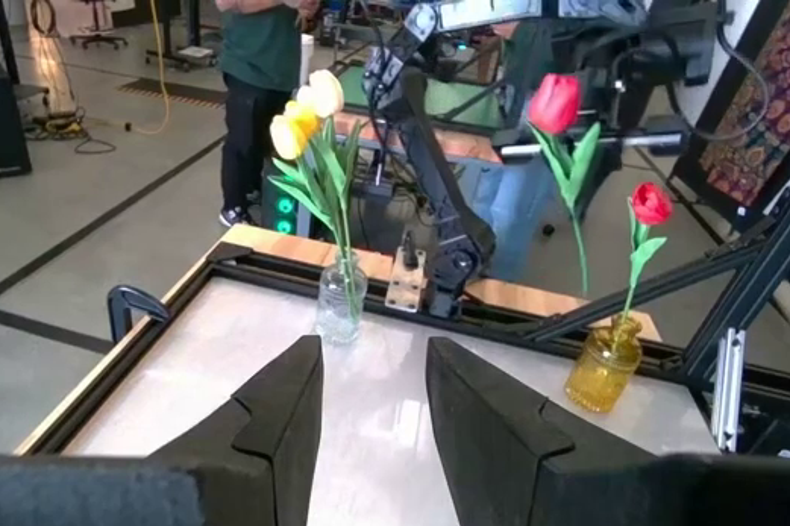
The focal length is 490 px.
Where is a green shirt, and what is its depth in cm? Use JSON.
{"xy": [263, 38], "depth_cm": 185.0}
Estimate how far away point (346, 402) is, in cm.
60.6
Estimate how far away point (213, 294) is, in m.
0.759
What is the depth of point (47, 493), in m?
0.035
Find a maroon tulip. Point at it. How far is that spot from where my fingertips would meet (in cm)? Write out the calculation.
Where the fingertips would meet: pixel (380, 363), depth ≈ 11.0 cm
Maroon tulip: pixel (552, 111), depth ≈ 47.4 cm
Ahead = object depth − fingertip depth = 47.4 − 11.0 = 36.4 cm
Right of the fingertips ≈ 20.1 cm
Down from the fingertips ≈ -18.0 cm
Total distance = √(ahead² + right² + down²) = √(36.4² + 20.1² + (-18.0)²) = 45.3 cm
